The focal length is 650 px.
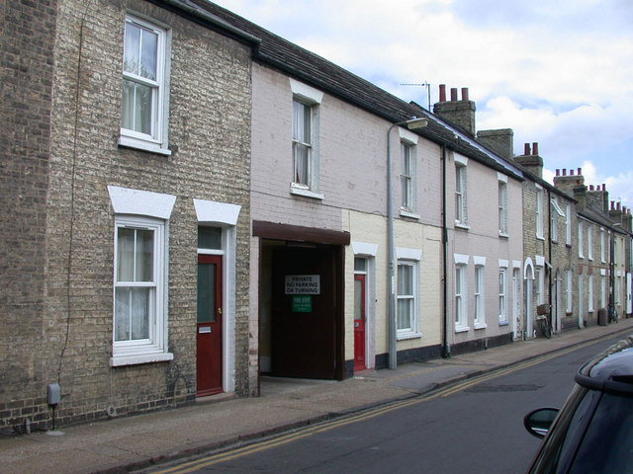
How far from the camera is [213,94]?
36.3 feet

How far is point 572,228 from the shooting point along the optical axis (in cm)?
3428

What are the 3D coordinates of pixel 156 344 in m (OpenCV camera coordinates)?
(-2.42, 1.63, 9.84)

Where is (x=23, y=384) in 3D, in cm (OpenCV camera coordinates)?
(-358, 181, 794)

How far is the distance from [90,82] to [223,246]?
143 inches

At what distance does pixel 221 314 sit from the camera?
11.2 m

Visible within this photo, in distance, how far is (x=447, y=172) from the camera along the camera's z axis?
19672 mm

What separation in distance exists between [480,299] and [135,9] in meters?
15.9

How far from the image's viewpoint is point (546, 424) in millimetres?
3879

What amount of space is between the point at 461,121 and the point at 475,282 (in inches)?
340

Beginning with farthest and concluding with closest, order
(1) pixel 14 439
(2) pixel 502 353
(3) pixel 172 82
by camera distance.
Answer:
(2) pixel 502 353 > (3) pixel 172 82 > (1) pixel 14 439

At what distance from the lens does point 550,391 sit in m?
12.3

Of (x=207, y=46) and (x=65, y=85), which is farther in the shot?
(x=207, y=46)

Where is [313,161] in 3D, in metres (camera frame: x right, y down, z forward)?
(-0.07, -1.61, 13.85)

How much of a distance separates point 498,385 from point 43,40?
10.7 metres

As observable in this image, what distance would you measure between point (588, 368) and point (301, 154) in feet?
37.1

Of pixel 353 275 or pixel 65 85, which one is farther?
pixel 353 275

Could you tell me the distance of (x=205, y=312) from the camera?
11.0 metres

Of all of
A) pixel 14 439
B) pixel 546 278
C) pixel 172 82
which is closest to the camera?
pixel 14 439

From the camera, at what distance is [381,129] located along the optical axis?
16297 mm

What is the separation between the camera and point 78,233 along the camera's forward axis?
8750 millimetres

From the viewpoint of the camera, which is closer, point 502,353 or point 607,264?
point 502,353

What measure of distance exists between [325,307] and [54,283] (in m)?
7.03
